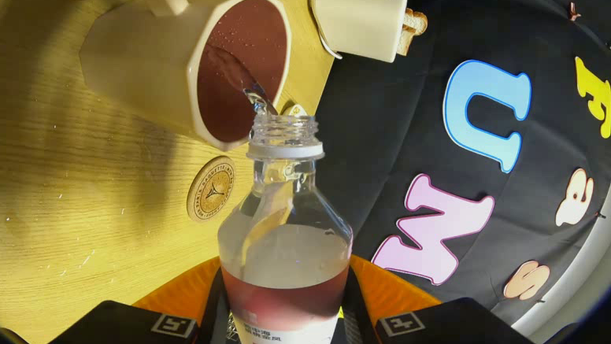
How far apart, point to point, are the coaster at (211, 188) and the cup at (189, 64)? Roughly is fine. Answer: ~24 centimetres
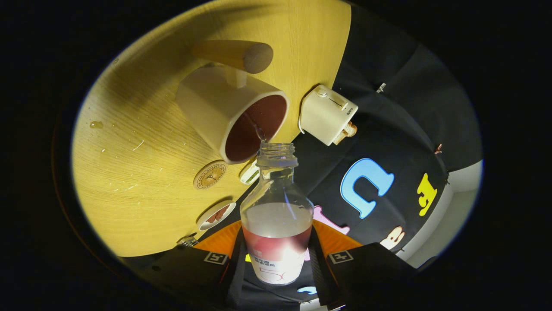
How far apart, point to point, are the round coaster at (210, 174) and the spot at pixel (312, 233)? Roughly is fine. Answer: ~24 centimetres
